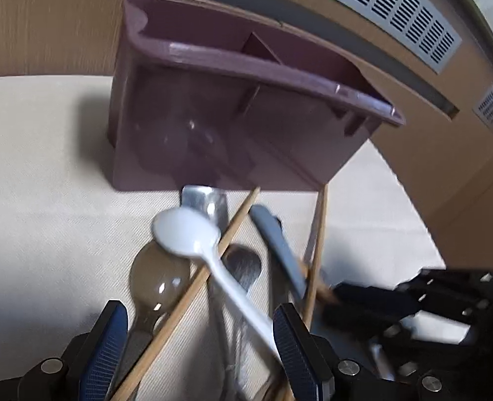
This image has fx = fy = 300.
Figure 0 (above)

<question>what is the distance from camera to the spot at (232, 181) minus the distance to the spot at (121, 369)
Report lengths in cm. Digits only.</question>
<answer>9.6</answer>
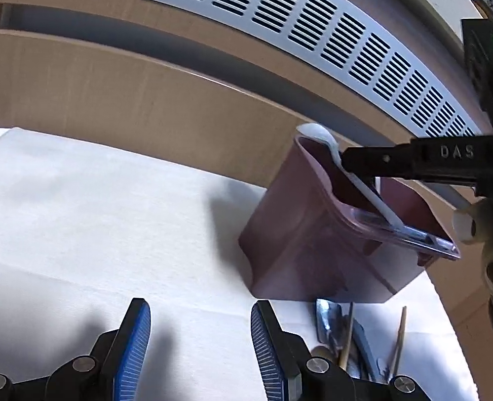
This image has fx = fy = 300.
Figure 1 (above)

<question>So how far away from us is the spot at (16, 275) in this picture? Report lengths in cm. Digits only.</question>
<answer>13.9</answer>
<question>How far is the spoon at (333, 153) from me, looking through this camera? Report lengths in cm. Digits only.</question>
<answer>22.3</answer>
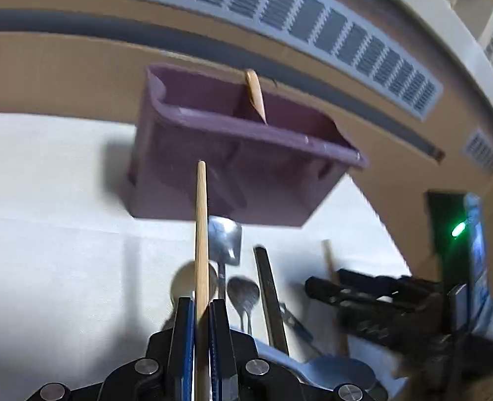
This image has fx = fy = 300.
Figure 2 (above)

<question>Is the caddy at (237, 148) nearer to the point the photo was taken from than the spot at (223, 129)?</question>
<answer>No</answer>
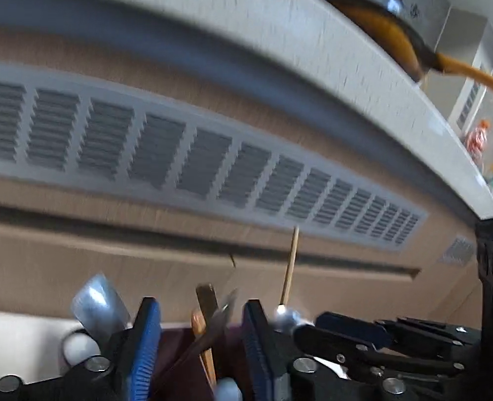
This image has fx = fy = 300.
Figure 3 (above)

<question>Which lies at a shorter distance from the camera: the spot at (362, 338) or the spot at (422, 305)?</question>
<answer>spot at (362, 338)</answer>
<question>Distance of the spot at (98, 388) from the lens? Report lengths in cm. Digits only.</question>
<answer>5.9</answer>
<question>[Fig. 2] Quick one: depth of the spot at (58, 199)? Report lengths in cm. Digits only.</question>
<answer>21.0</answer>
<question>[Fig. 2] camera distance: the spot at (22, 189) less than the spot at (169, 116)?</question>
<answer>No</answer>
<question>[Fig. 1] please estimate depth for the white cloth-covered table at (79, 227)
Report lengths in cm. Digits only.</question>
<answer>19.0</answer>
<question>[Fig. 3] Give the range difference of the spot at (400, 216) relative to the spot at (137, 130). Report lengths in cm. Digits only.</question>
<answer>18.9</answer>
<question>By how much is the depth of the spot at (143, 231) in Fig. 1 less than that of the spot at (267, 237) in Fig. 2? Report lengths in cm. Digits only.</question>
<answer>7.0</answer>
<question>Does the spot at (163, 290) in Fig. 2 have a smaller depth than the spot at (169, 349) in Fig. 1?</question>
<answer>No</answer>
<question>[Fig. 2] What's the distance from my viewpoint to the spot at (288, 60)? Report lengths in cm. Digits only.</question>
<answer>34.1</answer>
